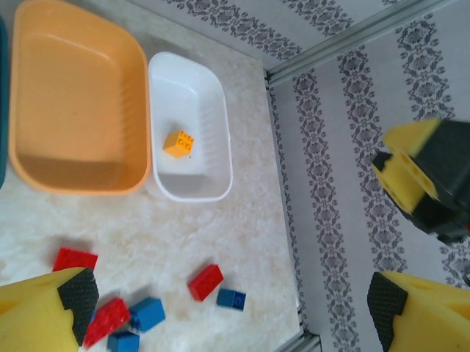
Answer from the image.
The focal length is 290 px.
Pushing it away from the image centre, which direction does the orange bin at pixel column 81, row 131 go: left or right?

left

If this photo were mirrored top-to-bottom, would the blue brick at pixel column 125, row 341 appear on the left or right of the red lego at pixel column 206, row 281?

left

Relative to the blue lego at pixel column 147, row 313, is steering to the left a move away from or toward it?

toward

